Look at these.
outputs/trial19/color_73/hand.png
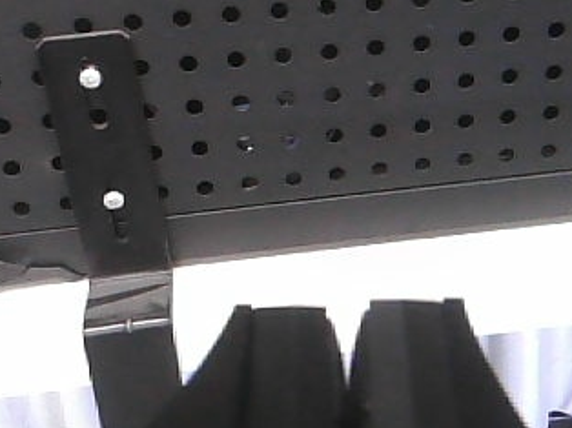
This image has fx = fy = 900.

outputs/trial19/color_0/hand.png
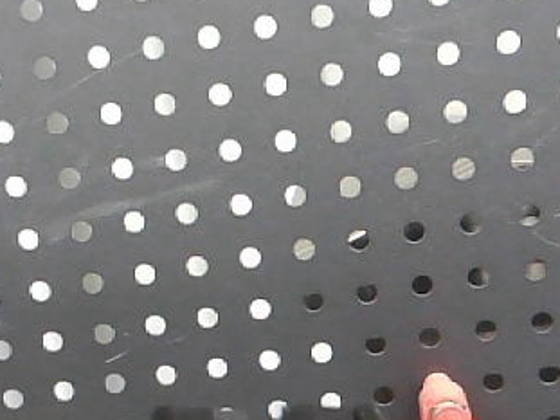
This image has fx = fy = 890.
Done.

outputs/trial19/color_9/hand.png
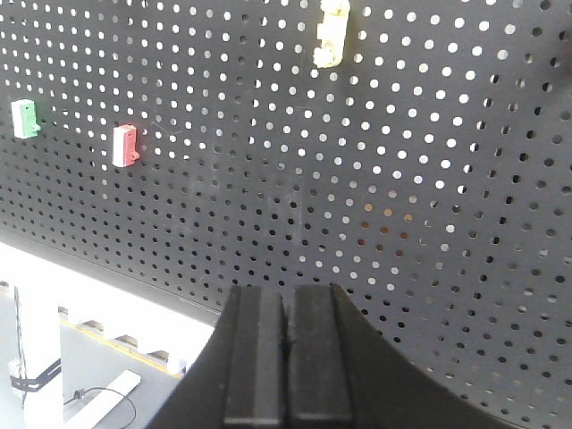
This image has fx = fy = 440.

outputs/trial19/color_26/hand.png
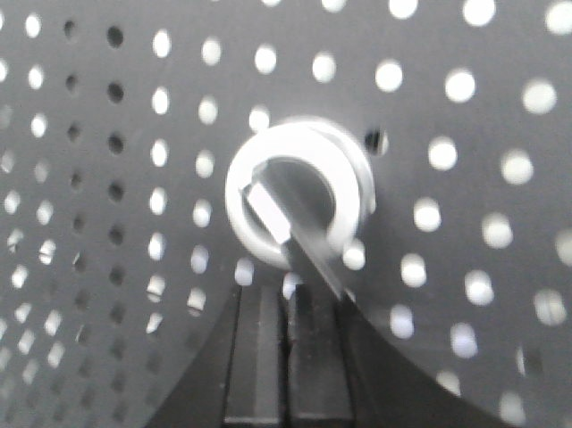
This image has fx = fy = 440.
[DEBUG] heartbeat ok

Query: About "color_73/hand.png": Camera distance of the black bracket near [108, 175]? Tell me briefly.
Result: 31.6 cm or so.
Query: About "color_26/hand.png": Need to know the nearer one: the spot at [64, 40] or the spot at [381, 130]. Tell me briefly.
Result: Going with the spot at [381, 130].
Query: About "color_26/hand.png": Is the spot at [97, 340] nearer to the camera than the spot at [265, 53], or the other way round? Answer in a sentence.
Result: Pretty sure it's the spot at [265, 53].
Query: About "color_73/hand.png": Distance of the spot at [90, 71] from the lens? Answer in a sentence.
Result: I'd estimate 29.6 cm.
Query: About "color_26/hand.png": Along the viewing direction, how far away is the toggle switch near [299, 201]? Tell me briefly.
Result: Around 12.0 cm.
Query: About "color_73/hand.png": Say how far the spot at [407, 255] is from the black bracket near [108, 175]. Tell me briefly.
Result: roughly 11.4 cm
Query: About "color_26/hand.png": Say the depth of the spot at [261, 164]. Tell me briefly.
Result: 12.2 cm from the camera.
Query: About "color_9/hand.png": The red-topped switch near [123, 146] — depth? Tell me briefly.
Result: Around 41.0 cm.
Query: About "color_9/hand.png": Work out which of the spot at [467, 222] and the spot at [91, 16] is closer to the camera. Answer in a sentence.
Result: That would be the spot at [467, 222].
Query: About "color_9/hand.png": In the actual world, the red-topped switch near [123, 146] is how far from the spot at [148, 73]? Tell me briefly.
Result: Looks like 7.0 cm.
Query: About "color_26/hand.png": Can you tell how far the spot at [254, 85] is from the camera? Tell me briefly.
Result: Depth: 13.0 cm.
